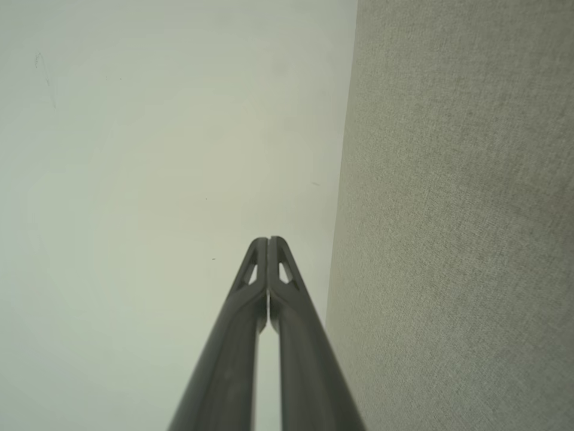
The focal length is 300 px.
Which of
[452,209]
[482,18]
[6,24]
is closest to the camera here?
[482,18]

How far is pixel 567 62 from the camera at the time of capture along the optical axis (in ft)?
0.40

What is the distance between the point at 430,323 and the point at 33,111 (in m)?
0.57

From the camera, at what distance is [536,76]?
0.14 meters

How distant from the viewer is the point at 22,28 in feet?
1.27

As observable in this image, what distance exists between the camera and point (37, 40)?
397 millimetres

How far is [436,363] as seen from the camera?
212 mm

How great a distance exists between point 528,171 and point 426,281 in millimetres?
111

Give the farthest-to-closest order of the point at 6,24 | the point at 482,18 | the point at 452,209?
the point at 6,24
the point at 452,209
the point at 482,18

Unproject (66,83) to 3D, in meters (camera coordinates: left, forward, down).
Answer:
(0.314, 0.418, -0.189)

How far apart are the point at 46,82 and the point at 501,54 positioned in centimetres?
52.9

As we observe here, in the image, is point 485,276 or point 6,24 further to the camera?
point 6,24

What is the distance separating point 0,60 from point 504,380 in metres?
0.65

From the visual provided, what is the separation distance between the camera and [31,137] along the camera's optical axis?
0.43 meters

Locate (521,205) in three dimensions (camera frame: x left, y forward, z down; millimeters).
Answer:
(-114, 144, -5)

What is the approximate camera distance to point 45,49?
40.1cm

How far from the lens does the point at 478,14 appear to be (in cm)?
17.1

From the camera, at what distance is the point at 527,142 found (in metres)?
0.14

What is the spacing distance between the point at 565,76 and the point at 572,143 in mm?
28

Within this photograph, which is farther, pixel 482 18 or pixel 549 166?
pixel 482 18

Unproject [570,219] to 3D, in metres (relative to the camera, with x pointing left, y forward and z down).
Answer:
(-0.119, 0.123, 0.002)

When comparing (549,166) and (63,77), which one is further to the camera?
(63,77)

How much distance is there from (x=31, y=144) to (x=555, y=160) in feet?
1.93
